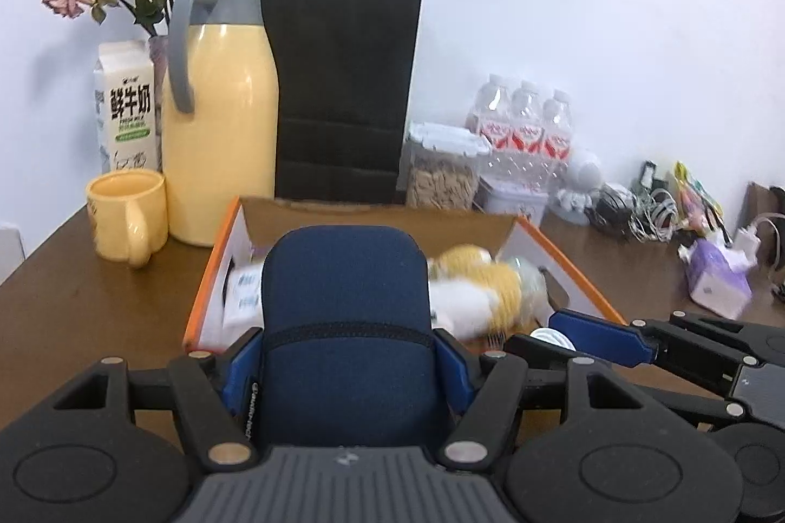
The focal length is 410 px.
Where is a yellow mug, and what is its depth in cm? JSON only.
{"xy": [128, 216], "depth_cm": 36.2}
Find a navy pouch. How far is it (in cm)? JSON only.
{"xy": [347, 308], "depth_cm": 13.5}
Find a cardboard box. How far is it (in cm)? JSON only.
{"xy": [507, 221], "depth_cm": 46.2}
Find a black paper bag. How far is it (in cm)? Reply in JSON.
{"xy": [341, 86], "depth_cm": 52.6}
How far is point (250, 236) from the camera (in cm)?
43.7
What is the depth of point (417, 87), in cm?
63.6
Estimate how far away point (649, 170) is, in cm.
67.8
